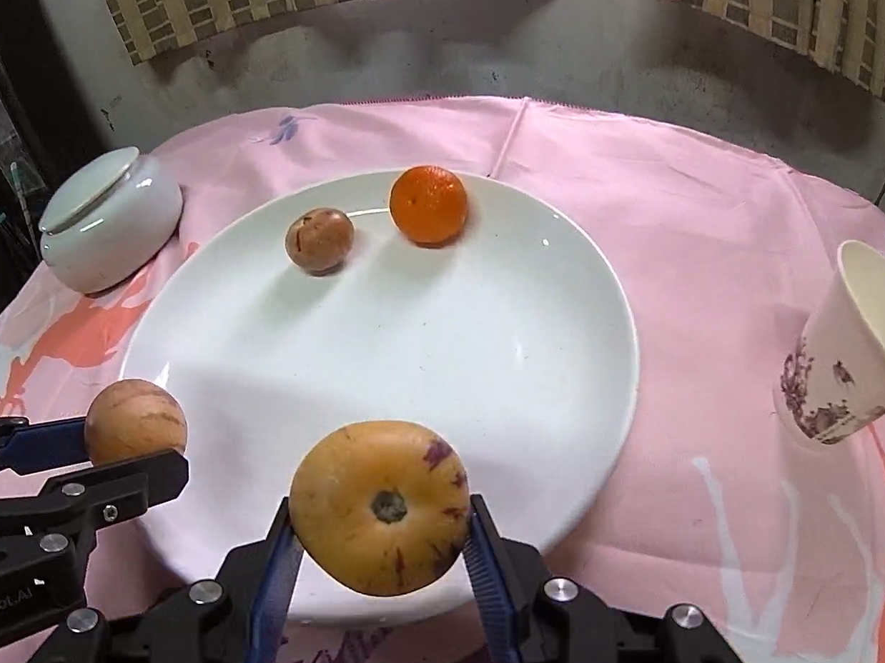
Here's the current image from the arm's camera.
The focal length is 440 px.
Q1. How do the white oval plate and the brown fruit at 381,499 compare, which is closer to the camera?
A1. The brown fruit

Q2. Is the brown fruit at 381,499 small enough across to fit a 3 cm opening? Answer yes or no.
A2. No

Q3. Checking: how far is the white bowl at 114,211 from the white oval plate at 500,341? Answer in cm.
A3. 29.3 cm

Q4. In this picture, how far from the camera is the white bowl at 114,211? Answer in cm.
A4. 26.9 cm

